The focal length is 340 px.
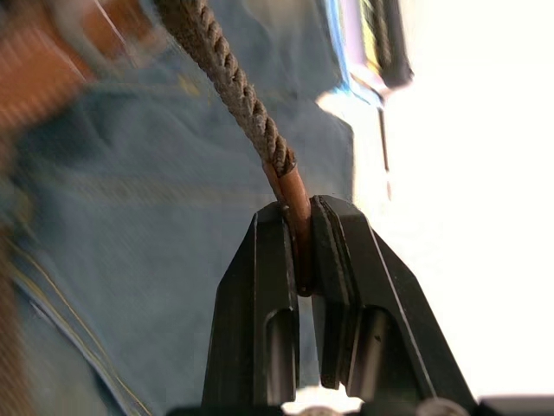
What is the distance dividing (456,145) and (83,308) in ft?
1.974

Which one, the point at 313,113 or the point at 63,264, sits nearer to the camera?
the point at 63,264

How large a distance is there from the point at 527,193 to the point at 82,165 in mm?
613

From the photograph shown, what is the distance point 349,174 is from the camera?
46.4cm

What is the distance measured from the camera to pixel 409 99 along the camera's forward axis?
614 millimetres

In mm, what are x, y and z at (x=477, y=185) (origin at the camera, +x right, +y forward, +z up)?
(338, 567, 35)

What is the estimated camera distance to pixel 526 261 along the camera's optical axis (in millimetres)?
534

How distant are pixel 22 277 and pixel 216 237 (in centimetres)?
11.7

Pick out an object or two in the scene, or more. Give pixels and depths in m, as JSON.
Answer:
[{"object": "braided belt", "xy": [260, 130], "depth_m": 0.077}]

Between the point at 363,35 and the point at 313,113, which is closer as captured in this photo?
the point at 313,113

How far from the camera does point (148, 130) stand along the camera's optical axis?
189 millimetres

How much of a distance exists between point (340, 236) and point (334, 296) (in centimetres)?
1.6

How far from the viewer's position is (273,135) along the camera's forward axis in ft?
0.254

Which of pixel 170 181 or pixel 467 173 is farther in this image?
pixel 467 173

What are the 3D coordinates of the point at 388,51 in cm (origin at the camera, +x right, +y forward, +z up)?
(17.5, 52.7, 24.0)

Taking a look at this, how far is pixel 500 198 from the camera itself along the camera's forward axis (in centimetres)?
55.0

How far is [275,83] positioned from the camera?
1.021 feet

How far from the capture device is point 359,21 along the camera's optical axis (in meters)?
0.483
